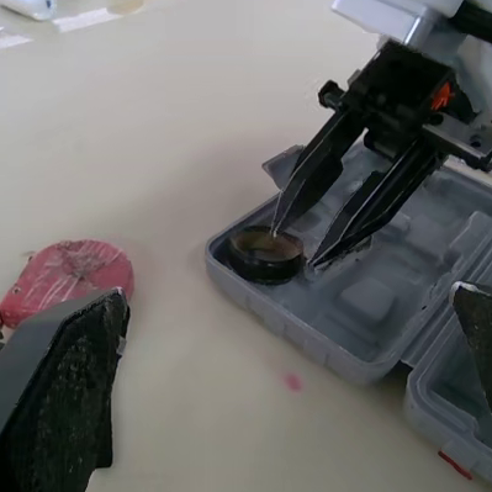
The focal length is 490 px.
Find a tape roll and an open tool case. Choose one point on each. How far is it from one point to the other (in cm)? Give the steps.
Tape roll: at (268, 252), depth ≈ 26.2 cm
Open tool case: at (380, 312), depth ≈ 24.7 cm
Gap across the image ≈ 6.4 cm
Depth gap = 26.2 - 24.7 = 1.5 cm
Straight-line distance = √(gap across the image² + depth gap²) = √(6.4² + 1.5²) = 6.6 cm
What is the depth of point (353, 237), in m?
0.244
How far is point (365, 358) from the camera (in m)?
0.228
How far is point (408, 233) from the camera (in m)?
0.298
